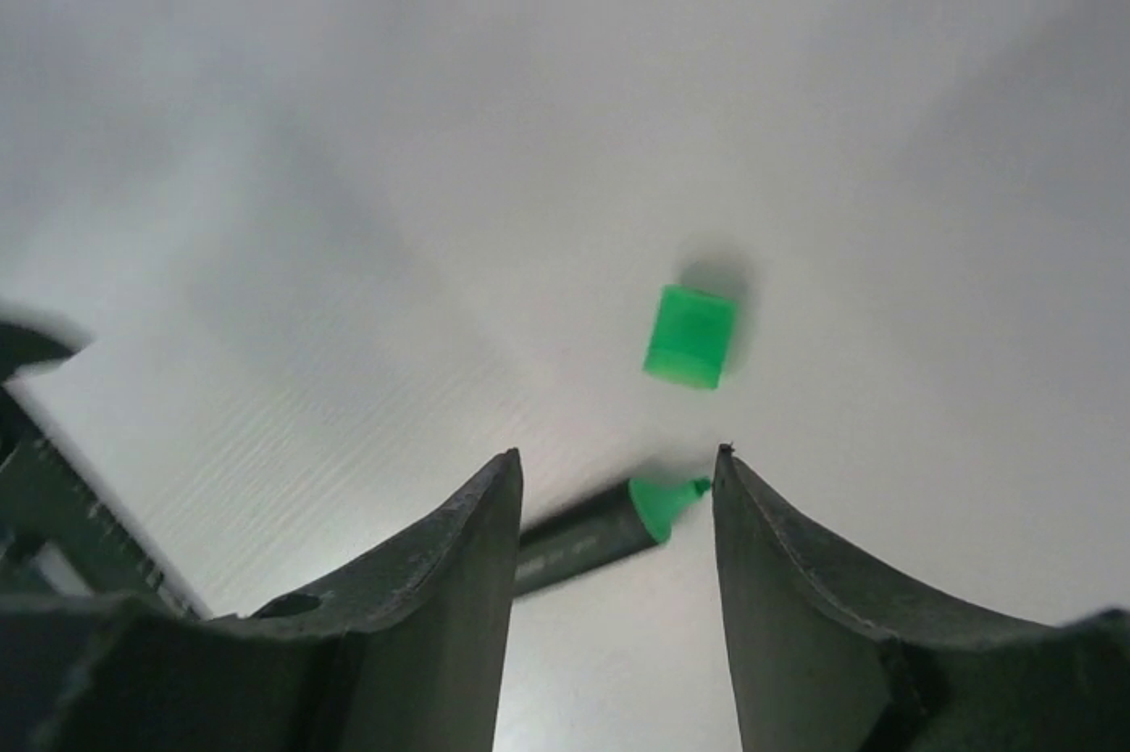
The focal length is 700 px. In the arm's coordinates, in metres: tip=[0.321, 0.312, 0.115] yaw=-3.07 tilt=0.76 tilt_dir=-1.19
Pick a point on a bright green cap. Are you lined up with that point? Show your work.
Bright green cap: at (693, 330)
Where the gripper would land if lowered straight down: (694, 391)
Offset right in the image: about 0.001 m
Offset up in the image: about 0.021 m
Image right, in the arm's axes = (cos(yaw), sin(yaw)) = (cos(-3.07), sin(-3.07)) = (-0.997, -0.072)
Image up, in the arm's axes = (-sin(yaw), cos(yaw)) = (0.072, -0.997)
Move = offset right * image right + offset up * image up = 0.001 * (-0.997, -0.072) + 0.021 * (0.072, -0.997) = (0.001, -0.021) m
Goal = tip + move = (0.321, 0.312) + (0.001, -0.021) = (0.322, 0.291) m
Distance to move = sqrt(0.001^2 + (-0.021)^2) = 0.021 m
Lined up (within 0.02 m)? 0.021 >= 0.02, so no
